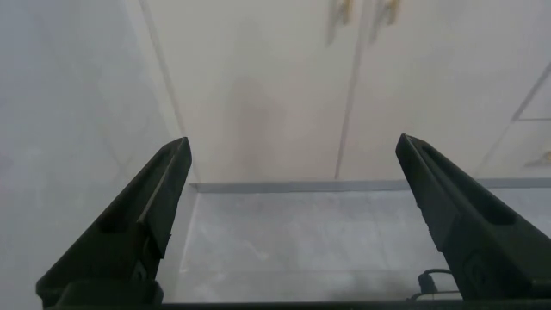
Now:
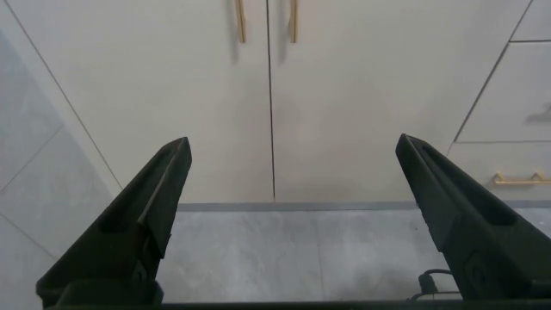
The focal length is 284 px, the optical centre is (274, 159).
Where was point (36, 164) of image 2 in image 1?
[146, 141]
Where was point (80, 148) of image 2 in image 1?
[170, 130]
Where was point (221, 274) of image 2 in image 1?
[287, 248]
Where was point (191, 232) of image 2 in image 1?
[252, 212]
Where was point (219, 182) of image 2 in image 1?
[289, 162]
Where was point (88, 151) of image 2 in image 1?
[177, 132]
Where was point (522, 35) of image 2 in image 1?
out of view
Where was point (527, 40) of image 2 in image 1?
out of view
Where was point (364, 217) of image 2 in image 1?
hidden
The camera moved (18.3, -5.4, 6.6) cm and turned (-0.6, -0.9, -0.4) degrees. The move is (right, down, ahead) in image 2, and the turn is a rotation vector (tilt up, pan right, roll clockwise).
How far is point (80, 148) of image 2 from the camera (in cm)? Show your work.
Match in image 1: (170, 130)
Lens distortion: small
With the camera's turn undone = (170, 130) rotated by (0.6, 0.9, 0.4) degrees = (175, 126)
Parallax in x = 175 - 80 = 95 px
Pixels from centre = 175 - 274 = -99 px
Depth = (focal length · move right - pixels from centre · move ahead) / parallax = (284 · 18.3 - (-99) · 6.6) / 95 = (5197.2 - (-653.4)) / 95 = 5850.6 / 95 = 61.6 cm
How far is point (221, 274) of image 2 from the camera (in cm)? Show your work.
Match in image 1: (287, 248)
Lens distortion: small
With the camera's turn undone = (287, 248) rotated by (0.6, 0.9, 0.4) degrees = (291, 245)
Parallax in x = 291 - 221 = 70 px
Pixels from centre = 291 - 274 = 17 px
Depth = (focal length · move right - pixels from centre · move ahead) / parallax = (284 · 18.3 - 17 · 6.6) / 70 = (5197.2 - 112.2) / 70 = 5085 / 70 = 72.6 cm
